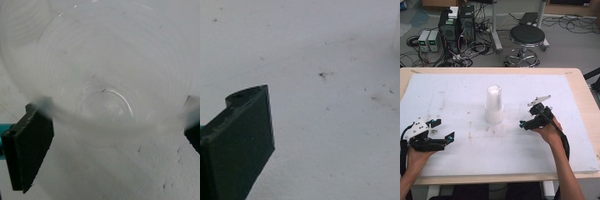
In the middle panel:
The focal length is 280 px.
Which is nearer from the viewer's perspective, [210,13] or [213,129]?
[213,129]

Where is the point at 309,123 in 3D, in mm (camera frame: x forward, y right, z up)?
(187, 7, -16)

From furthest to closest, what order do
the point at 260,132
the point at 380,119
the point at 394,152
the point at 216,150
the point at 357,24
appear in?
the point at 357,24 > the point at 380,119 > the point at 394,152 > the point at 260,132 > the point at 216,150

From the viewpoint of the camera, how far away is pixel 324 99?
206 mm

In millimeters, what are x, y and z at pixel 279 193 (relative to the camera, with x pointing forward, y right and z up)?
(147, -10, -48)

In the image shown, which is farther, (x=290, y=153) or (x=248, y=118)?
(x=290, y=153)

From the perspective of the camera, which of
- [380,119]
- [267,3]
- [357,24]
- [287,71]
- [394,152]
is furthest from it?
[267,3]

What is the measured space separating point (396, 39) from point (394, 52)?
14 millimetres

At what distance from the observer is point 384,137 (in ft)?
0.564

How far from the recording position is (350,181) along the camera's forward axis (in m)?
0.148

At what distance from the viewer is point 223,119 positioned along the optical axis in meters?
0.080

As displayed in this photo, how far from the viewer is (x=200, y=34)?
29.2 cm

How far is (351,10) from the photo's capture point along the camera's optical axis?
35.2cm

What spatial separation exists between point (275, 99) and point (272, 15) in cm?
15.9

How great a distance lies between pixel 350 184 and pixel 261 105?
78 mm

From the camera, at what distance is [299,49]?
267 mm

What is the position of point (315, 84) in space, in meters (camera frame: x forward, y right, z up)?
(0.221, 0.013, 0.013)

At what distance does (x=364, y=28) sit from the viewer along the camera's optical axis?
0.306 m

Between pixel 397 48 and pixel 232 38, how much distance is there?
16.1 centimetres

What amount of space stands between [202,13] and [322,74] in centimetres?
17.9

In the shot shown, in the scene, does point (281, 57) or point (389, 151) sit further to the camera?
point (281, 57)

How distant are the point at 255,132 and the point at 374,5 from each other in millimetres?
333

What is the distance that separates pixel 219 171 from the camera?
0.071 meters
